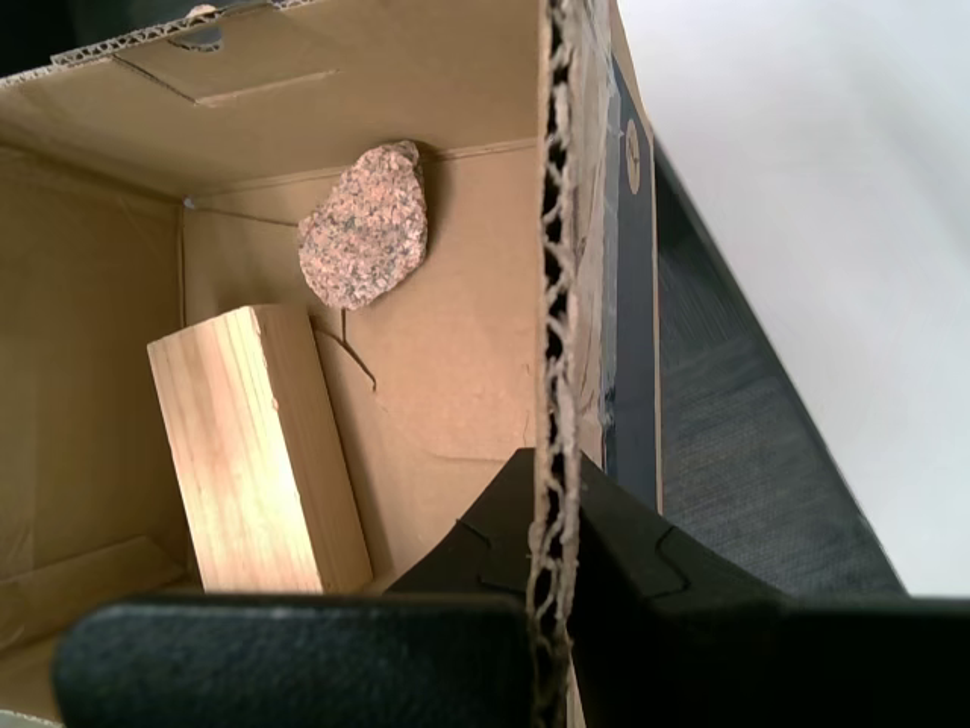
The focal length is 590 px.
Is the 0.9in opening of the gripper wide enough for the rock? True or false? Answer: false
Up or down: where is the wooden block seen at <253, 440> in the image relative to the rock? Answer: down
